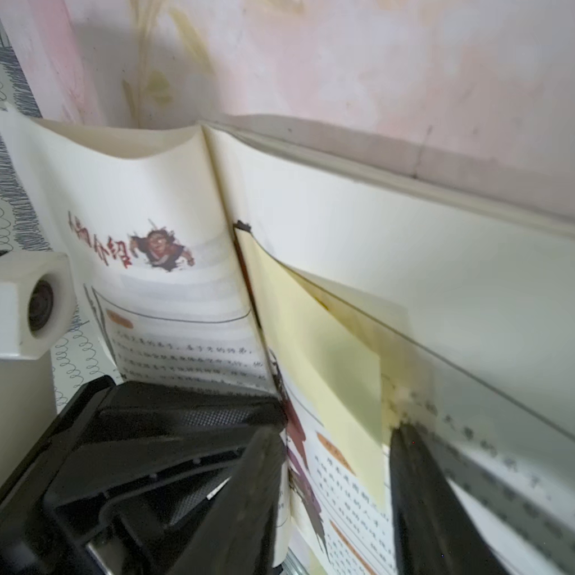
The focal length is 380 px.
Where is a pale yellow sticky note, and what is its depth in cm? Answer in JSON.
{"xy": [334, 368], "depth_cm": 11.6}
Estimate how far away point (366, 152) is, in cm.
8.0
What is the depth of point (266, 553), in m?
0.081
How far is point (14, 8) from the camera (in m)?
0.325
